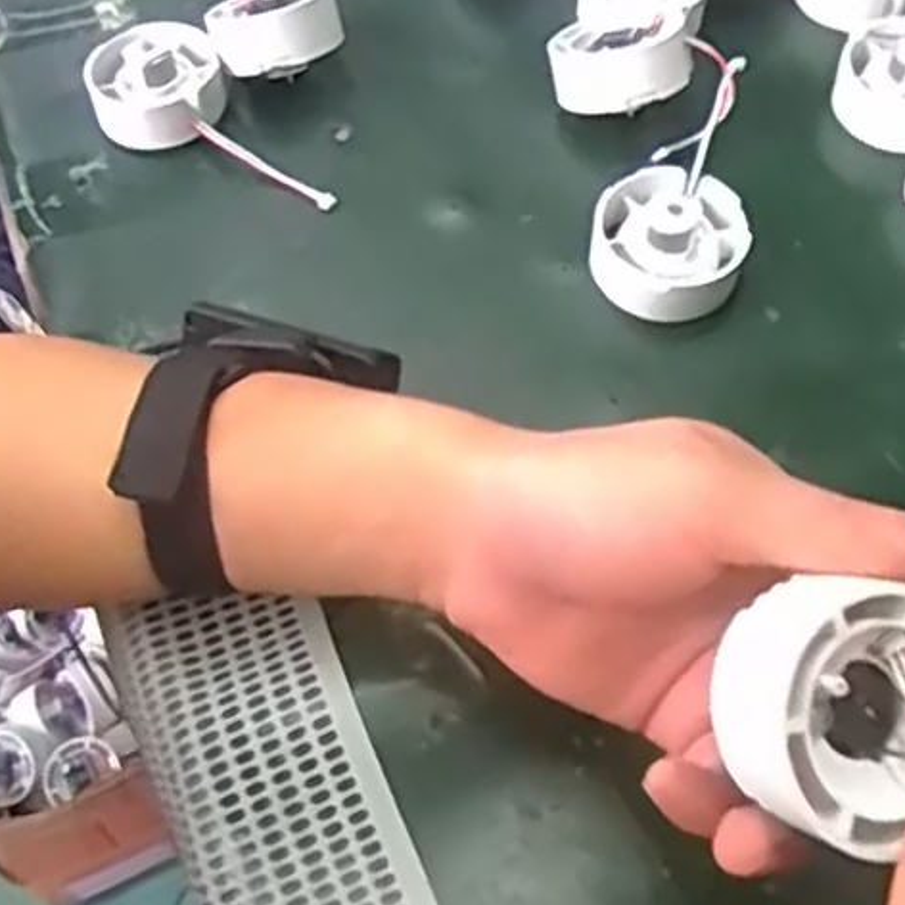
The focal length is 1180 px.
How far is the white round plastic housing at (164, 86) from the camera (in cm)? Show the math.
Edges: (84, 86), (228, 87)
True size ≈ 6.0 cm
Apparent size = √((228 − 84)² + (87 − 86)²) = 144 px
Distance = focal length × true size ÷ apparent size = 1180 × 6.0 ÷ 144 = 49.2 cm
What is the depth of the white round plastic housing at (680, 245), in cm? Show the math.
Edges: (588, 244), (751, 244)
True size ≈ 6.1 cm
Apparent size = 751 − 588 = 163 px
Distance = focal length × true size ÷ apparent size = 1180 × 6.1 ÷ 163 = 44.2 cm
